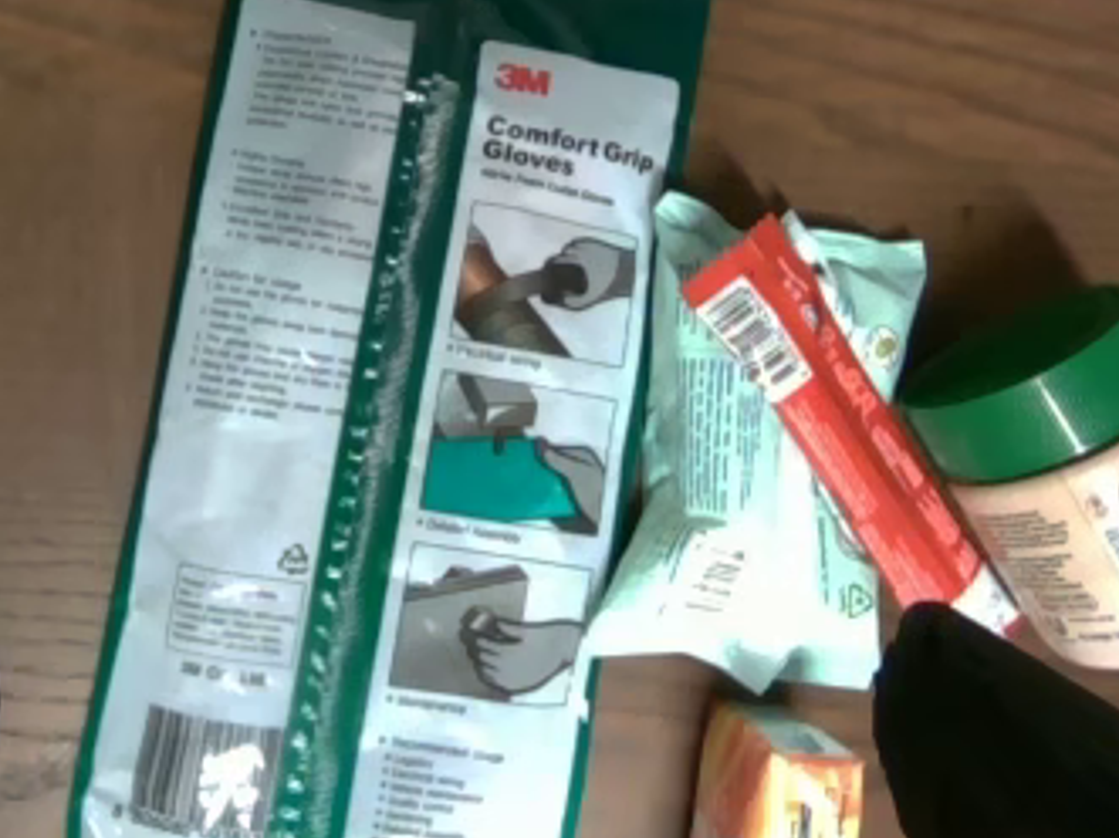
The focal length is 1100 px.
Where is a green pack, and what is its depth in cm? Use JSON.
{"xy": [346, 684], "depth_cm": 29.2}
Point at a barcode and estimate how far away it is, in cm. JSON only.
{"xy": [204, 761], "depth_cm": 28.7}
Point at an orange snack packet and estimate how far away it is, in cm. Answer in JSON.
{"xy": [775, 826], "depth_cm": 26.4}
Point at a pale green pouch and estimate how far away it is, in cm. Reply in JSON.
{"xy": [745, 579], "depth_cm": 28.8}
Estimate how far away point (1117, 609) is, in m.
0.271
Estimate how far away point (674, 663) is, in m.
0.316
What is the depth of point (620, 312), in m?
0.311
